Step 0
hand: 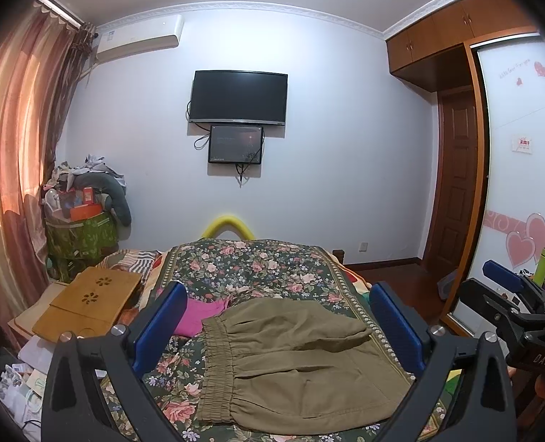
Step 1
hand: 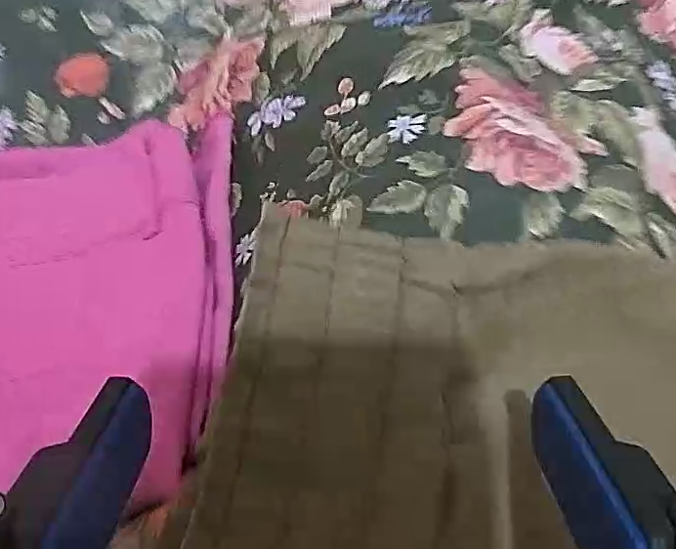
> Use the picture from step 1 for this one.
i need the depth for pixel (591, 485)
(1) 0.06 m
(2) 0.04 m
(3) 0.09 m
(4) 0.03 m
3
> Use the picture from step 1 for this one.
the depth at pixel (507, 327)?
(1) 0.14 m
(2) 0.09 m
1
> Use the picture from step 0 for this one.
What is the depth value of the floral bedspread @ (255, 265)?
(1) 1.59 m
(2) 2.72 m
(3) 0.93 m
3
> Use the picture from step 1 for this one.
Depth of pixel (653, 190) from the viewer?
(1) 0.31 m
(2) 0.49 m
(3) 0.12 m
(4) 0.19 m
4
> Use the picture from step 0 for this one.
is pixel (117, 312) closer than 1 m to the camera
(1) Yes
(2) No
1
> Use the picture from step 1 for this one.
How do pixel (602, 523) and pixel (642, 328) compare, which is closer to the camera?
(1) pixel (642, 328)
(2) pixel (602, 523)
2
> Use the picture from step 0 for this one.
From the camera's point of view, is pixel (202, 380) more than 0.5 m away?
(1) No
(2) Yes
1
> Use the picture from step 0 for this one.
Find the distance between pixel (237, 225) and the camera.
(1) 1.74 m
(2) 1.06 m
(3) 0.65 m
1
